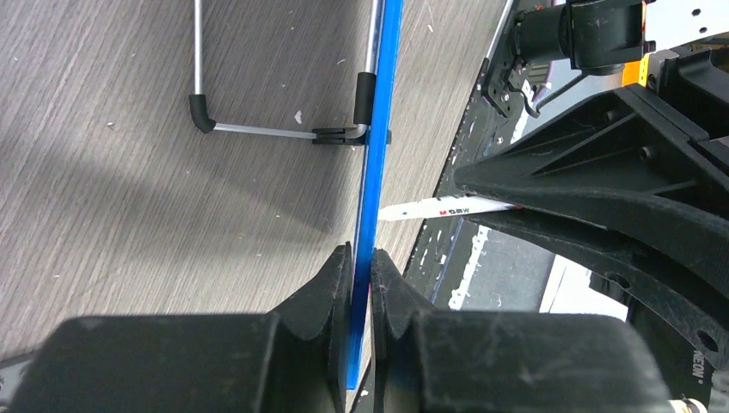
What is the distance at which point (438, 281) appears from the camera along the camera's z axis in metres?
0.460

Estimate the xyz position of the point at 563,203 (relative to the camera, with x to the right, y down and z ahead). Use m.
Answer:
(0.080, -0.002, 0.149)

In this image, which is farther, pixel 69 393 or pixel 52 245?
pixel 52 245

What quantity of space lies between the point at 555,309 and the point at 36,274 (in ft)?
2.438

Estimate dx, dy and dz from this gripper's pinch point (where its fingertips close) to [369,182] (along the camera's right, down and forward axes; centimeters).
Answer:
(0.4, -2.7, -2.2)

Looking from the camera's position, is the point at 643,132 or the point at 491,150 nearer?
the point at 643,132

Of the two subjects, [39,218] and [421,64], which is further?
[421,64]

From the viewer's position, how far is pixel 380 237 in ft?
1.272

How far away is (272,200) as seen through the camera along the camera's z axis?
302 millimetres

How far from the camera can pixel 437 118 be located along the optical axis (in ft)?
1.361

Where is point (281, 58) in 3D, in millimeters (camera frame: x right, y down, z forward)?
(-64, -116, 287)

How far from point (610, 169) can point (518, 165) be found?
3.8 cm

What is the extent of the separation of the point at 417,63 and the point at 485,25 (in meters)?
0.131

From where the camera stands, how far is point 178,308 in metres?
0.268

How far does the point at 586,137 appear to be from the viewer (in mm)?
168

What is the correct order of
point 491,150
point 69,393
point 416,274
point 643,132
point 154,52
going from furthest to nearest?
point 491,150 → point 416,274 → point 154,52 → point 643,132 → point 69,393

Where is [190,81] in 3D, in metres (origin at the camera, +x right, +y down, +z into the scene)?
(-0.117, -0.086, 0.249)

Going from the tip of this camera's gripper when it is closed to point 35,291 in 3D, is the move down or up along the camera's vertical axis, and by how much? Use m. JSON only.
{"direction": "down", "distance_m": 0.030}

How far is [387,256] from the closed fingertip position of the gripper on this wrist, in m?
0.022

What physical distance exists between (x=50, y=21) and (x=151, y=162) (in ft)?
0.289

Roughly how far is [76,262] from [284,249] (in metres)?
0.142

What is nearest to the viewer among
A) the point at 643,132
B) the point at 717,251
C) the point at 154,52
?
the point at 717,251

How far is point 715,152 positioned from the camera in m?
0.120

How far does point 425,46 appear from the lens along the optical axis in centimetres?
38.5

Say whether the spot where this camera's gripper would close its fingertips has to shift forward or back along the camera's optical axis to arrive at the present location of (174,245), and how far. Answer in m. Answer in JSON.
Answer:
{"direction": "forward", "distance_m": 0.110}

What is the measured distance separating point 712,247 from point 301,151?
0.263 metres

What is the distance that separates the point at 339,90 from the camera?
0.325m
